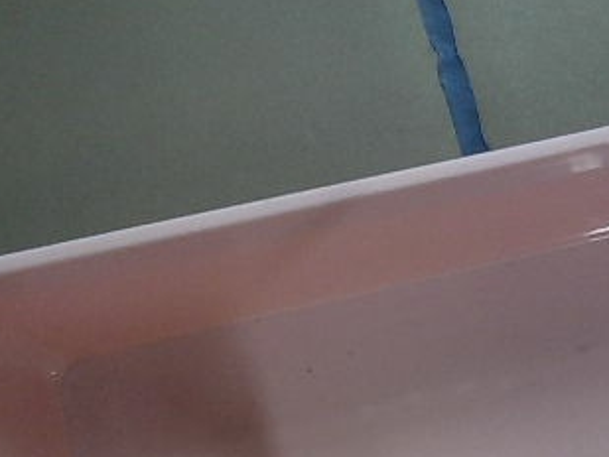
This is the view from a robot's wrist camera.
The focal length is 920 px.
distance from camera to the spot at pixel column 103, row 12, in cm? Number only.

33.8

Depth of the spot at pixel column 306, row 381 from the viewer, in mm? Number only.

303

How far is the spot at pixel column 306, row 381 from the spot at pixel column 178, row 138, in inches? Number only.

3.8

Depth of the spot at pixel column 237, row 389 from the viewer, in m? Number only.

0.303

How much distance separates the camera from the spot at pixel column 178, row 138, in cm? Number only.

32.6

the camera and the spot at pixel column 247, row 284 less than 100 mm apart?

nope

